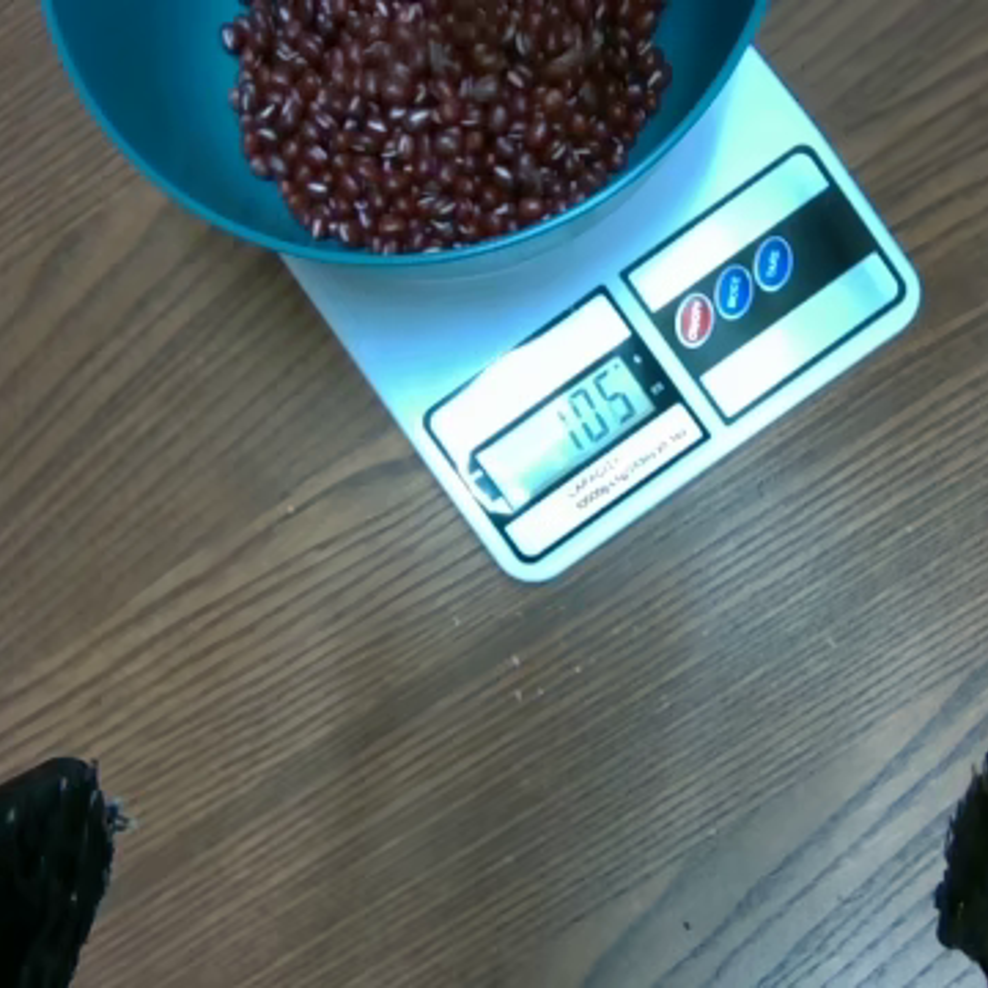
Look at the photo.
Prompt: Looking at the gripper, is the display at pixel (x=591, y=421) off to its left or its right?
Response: right

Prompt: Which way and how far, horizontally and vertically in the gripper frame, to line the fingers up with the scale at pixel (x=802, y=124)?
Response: 3.0 inches to the right, 2.2 inches up

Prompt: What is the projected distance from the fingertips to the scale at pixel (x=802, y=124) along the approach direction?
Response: 8.5 inches

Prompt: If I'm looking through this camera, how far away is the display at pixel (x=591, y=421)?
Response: 10.5 inches

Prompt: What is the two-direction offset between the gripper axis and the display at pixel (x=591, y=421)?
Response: 0.6 inches to the right, 1.0 inches down

